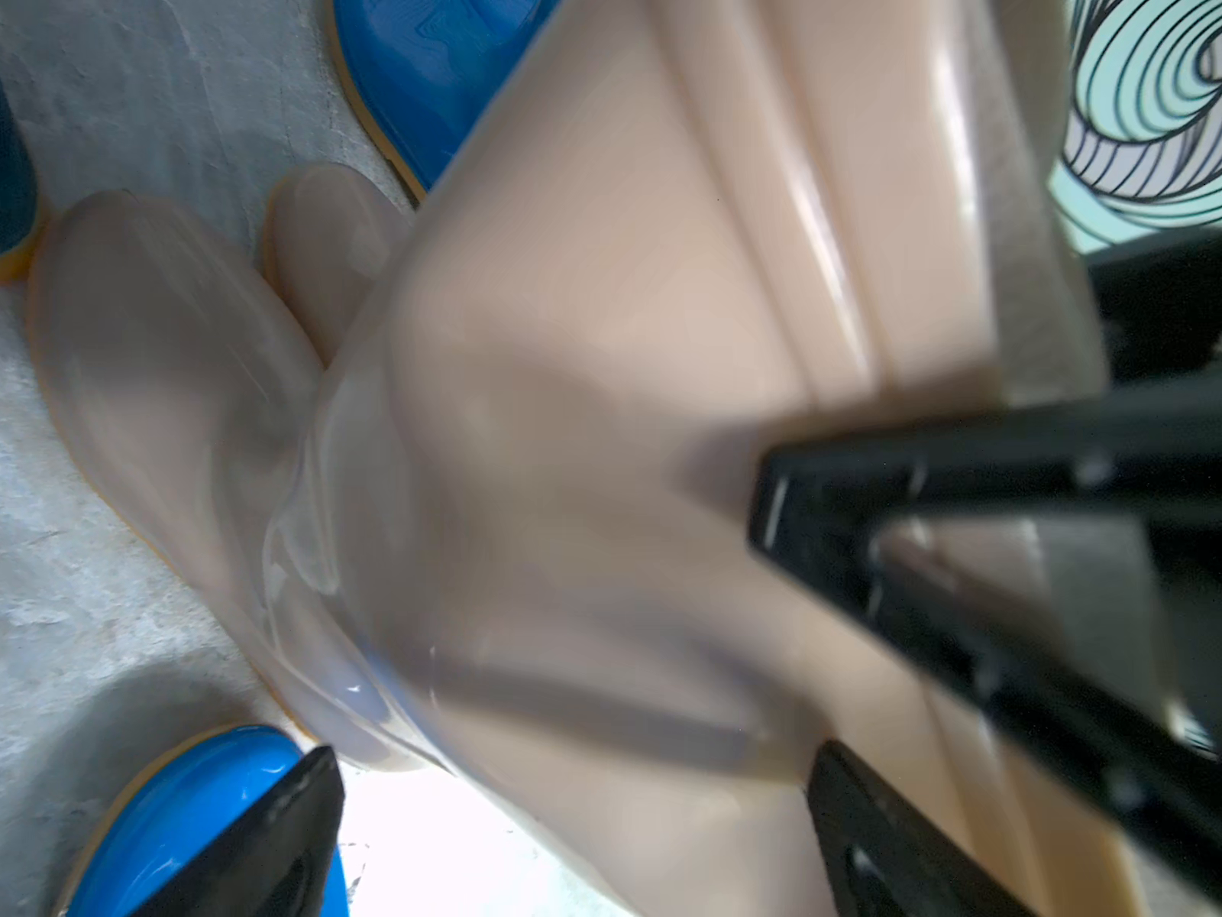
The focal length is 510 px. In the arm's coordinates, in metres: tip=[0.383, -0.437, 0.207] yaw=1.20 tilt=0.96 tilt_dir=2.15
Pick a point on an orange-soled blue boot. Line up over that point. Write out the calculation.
Orange-soled blue boot: pixel (426, 59)
Going straight down, the gripper lands at: (309, 671)
Error right in the picture ≈ 0.016 m
Error up in the picture ≈ 0.323 m
Picture right, in the arm's axes = (cos(yaw), sin(yaw)) = (cos(1.20), sin(1.20)) = (0.362, 0.932)
Picture up, in the arm's axes = (-sin(yaw), cos(yaw)) = (-0.932, 0.362)
Move = error right × picture right + error up × picture up = 0.016 × (0.362, 0.932) + 0.323 × (-0.932, 0.362) = (-0.295, 0.132) m
Goal = tip + move = (0.383, -0.437) + (-0.295, 0.132) = (0.088, -0.305) m
Length of the move = √((-0.295)² + 0.132²) = 0.323 m
Lined up already (within 0.02 m)? 0.323 ≥ 0.02, so no
